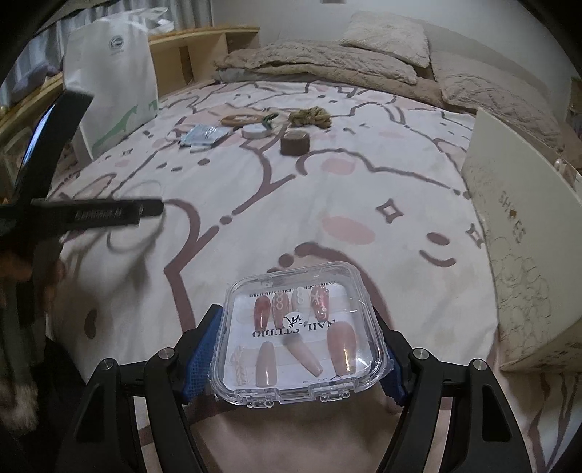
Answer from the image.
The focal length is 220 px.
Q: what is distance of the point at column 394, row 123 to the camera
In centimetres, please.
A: 36.9 cm
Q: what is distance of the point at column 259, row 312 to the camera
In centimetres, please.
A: 11.1 cm
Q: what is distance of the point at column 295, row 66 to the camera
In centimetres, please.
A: 63.6 cm
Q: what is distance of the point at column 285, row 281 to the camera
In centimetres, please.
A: 12.7 cm
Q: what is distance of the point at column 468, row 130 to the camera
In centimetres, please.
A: 39.3 cm
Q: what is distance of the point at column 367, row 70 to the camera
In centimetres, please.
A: 58.3 cm
